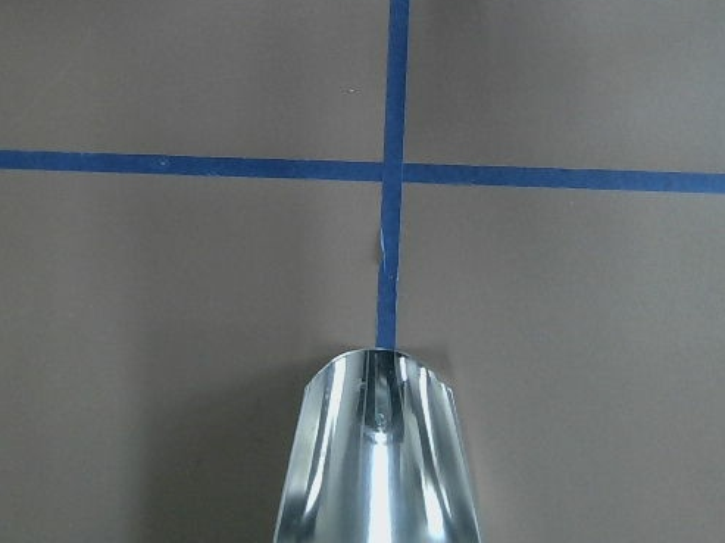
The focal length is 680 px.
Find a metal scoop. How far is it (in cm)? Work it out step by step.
Location: (362, 411)
Opposite edges: (293, 445), (461, 445)
Span in the image = 461 − 293 = 168 px
Physical span ≈ 8.1 cm
Distance from the camera = focal length × physical span ÷ span in the image = 680 × 8.1 ÷ 168 = 32.8 cm
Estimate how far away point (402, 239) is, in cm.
34.6
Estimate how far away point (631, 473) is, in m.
0.338
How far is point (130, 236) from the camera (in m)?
0.353
